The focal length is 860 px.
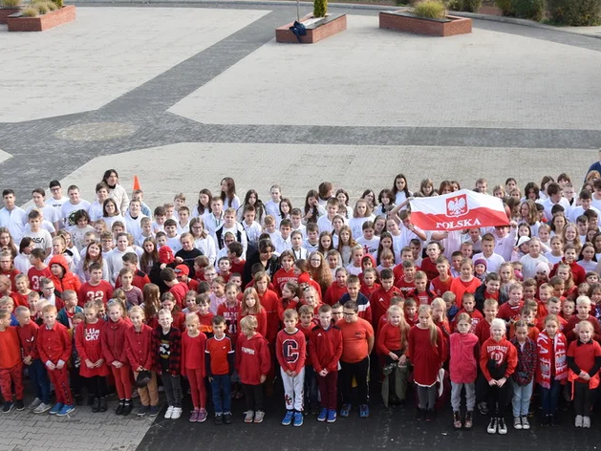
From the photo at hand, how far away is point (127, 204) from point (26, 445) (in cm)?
476

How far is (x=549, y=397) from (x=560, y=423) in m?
0.31

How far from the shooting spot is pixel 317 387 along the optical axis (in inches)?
341

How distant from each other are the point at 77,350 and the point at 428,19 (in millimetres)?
23909

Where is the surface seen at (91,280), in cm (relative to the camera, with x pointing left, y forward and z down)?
(223, 950, 58)

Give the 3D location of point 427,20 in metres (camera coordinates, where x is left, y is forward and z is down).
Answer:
(-4.47, 29.97, -7.22)

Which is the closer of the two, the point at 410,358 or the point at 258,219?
the point at 410,358

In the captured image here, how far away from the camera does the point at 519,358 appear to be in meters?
7.93

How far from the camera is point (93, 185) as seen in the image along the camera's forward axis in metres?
15.7

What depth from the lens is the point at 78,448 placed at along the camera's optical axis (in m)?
8.28

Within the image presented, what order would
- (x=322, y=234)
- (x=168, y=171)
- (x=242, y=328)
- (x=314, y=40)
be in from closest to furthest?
(x=242, y=328)
(x=322, y=234)
(x=168, y=171)
(x=314, y=40)

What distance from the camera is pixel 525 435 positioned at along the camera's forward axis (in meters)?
7.99

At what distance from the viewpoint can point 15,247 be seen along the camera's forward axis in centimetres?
1074

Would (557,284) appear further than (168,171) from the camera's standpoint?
No

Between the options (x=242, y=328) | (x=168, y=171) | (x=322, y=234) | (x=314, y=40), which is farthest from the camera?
(x=314, y=40)

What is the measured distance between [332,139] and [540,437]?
1079 centimetres

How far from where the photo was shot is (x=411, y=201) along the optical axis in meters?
10.3

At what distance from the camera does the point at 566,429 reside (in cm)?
804

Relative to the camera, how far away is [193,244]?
10.3m

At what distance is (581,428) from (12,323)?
5663 mm

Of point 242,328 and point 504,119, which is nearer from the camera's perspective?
point 242,328

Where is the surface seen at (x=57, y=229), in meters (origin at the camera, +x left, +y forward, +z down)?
(3.12, 11.45, 0.05)

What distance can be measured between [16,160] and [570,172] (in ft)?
34.8
